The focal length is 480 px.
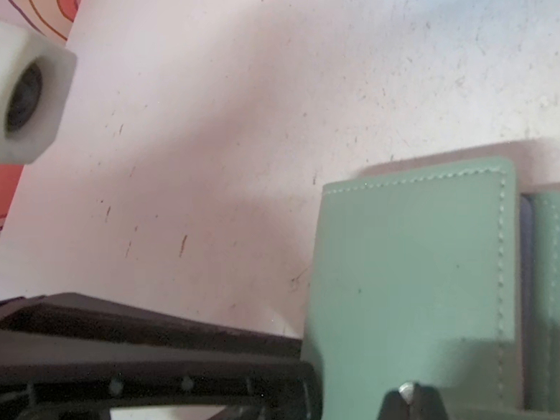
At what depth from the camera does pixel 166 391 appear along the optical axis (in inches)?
5.09

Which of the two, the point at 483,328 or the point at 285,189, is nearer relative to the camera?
the point at 483,328

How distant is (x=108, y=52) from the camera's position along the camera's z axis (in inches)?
19.20

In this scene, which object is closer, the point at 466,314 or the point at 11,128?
the point at 466,314

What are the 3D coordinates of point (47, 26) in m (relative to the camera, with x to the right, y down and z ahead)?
(-0.294, -0.232, 0.710)

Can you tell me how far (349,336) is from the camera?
13.0 cm

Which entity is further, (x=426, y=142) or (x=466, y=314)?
(x=426, y=142)

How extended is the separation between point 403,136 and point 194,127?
0.535 feet

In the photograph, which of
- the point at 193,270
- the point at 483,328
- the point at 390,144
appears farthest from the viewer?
the point at 193,270

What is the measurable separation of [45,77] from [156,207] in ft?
0.509

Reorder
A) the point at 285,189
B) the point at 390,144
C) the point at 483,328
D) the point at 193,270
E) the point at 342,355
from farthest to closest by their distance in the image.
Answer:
the point at 193,270 → the point at 285,189 → the point at 390,144 → the point at 342,355 → the point at 483,328

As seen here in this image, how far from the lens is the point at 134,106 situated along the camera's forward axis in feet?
1.252

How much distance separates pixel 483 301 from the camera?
99 millimetres

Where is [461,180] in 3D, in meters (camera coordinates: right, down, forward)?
(0.043, -0.006, 0.108)

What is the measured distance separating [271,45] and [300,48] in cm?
2.7

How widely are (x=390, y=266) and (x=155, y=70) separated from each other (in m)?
0.288

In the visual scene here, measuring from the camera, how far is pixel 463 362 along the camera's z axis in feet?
0.332

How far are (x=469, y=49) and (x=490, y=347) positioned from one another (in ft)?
0.267

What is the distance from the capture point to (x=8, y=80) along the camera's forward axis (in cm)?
13.2

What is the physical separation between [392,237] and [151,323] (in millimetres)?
74

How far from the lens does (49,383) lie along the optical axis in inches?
4.80

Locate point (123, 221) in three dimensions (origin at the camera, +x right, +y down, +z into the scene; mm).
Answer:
(-89, 4, 335)

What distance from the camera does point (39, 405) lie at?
120mm
